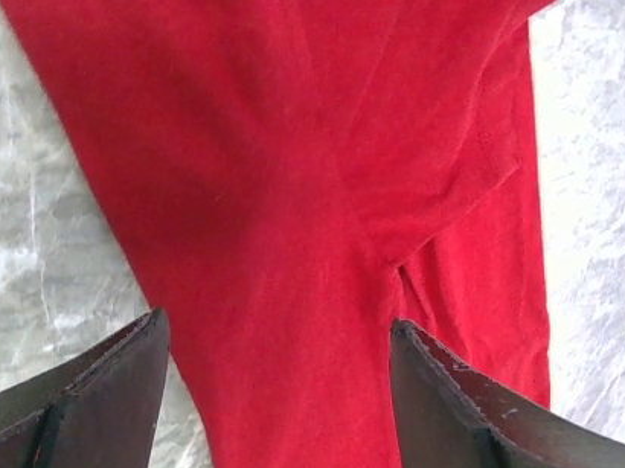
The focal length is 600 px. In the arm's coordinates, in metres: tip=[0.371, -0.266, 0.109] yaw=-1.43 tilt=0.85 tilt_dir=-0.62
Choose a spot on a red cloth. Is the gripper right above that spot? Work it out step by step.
Red cloth: pixel (284, 72)
Where the gripper would land: (135, 247)
Gap right in the picture ≈ 0.060 m
Gap up in the picture ≈ 0.061 m
Picture right, in the arm's axes = (cos(yaw), sin(yaw)) = (cos(-1.43), sin(-1.43)) = (0.140, -0.990)
Picture up, in the arm's axes = (-sin(yaw), cos(yaw)) = (0.990, 0.140)
Move = gap right × picture right + gap up × picture up = 0.060 × (0.140, -0.990) + 0.061 × (0.990, 0.140) = (0.069, -0.051) m
Target = tip + move = (0.371, -0.266) + (0.069, -0.051) = (0.440, -0.317) m
Distance to move = √(0.069² + (-0.051)²) = 0.086 m
Lined up (within 0.02 m)? 0.086 ≥ 0.02, so no
